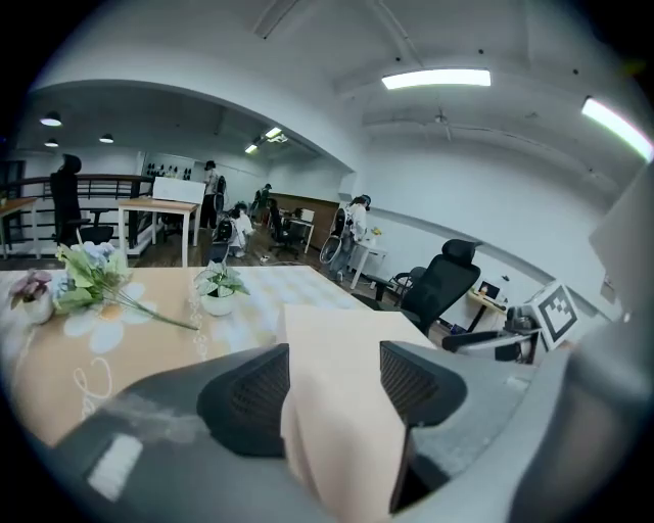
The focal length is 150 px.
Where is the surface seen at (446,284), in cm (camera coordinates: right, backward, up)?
(69.1, -82.1, -11.5)

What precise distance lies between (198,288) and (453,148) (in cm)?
326.8

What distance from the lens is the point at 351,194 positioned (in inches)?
118.69

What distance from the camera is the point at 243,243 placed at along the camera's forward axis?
2146 millimetres

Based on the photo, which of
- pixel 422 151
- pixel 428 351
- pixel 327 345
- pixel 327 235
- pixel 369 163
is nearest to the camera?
pixel 428 351

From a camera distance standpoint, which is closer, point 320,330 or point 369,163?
point 320,330

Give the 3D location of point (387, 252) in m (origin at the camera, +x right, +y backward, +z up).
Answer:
(0.908, -2.481, 0.215)

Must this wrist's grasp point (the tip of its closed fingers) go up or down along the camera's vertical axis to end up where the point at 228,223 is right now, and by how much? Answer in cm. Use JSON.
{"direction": "up", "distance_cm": 64.6}

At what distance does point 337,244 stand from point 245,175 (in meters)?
4.927

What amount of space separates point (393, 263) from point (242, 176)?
5.706 metres

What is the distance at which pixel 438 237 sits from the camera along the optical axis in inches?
83.12

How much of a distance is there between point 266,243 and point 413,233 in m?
3.063

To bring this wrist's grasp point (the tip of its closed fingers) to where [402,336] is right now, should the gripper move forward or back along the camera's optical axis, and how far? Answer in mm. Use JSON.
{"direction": "forward", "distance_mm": 117}

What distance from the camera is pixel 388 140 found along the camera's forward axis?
2.503 m

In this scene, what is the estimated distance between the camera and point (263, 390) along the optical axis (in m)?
0.062

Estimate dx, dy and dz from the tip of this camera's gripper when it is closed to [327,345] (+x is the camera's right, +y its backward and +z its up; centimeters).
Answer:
(-1.5, -5.7, -3.9)

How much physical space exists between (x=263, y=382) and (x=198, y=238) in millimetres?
3454

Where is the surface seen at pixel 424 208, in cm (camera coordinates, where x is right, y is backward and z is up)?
(147.0, -219.3, 91.8)

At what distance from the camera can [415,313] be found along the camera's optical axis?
3.047 ft

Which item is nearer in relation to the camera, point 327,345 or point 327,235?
point 327,345

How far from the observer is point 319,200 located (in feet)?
12.957

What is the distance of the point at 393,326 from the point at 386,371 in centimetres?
18.7

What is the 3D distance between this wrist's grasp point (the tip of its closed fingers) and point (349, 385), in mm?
62

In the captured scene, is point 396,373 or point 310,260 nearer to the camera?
point 396,373

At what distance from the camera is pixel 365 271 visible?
2942 millimetres

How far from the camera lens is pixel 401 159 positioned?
93.53 inches

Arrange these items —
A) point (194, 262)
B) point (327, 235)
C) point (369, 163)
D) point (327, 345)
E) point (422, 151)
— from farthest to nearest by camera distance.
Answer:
1. point (327, 235)
2. point (369, 163)
3. point (422, 151)
4. point (194, 262)
5. point (327, 345)
